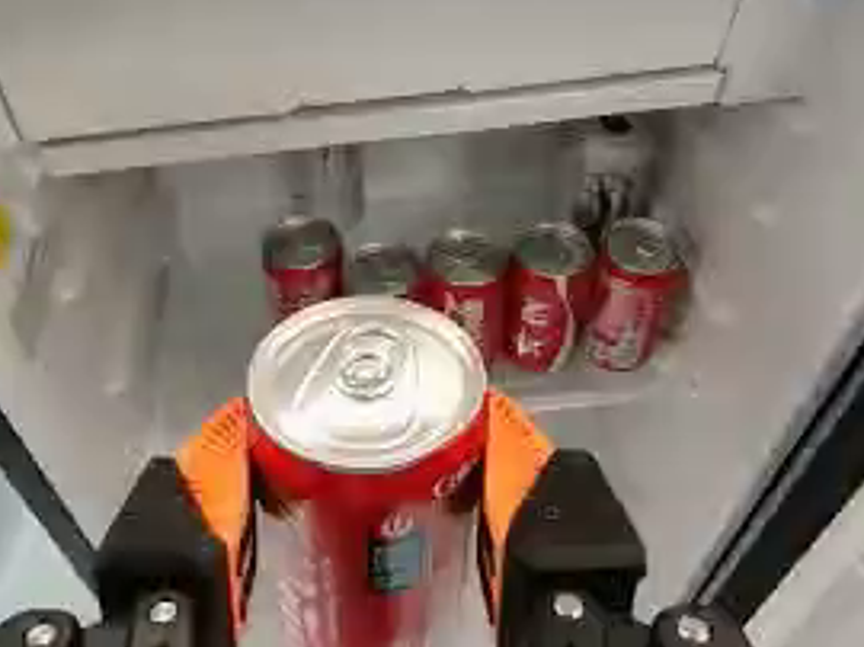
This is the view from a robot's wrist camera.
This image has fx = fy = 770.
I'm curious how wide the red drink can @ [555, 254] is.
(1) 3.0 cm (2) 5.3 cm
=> 2
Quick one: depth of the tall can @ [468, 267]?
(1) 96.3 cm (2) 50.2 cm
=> 2
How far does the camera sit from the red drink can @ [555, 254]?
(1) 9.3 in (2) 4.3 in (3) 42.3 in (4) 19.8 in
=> 4
